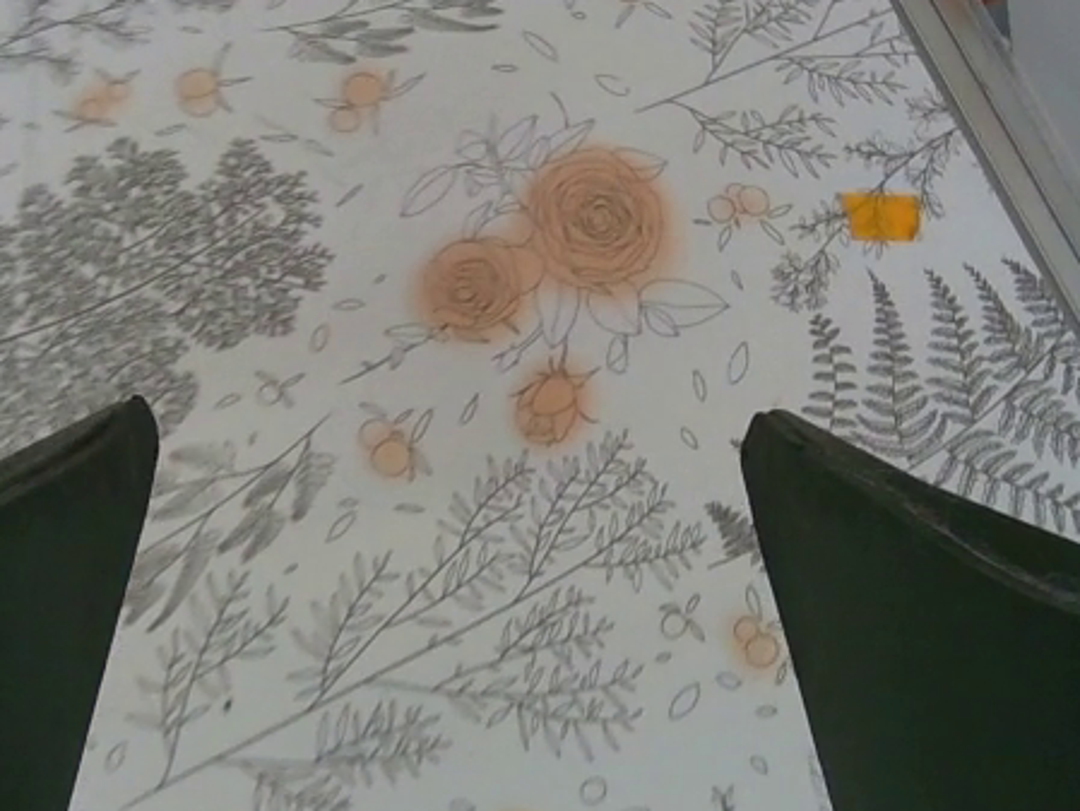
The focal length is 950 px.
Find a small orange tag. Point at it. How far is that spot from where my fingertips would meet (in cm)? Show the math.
Where the fingertips would meet: pixel (446, 430), depth ~ 14.9 cm
Small orange tag: pixel (879, 212), depth ~ 28.1 cm
Ahead = object depth - fingertip depth = 28.1 - 14.9 = 13.2 cm
Right of the fingertips ~ 12.8 cm
Down from the fingertips ~ -4.8 cm
Total distance = sqrt(ahead**2 + right**2 + down**2) = sqrt(13.2**2 + 12.8**2 + (-4.8)**2) = 19.0 cm
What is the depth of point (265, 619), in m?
0.236
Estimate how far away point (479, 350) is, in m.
0.259
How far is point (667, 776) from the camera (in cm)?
23.5
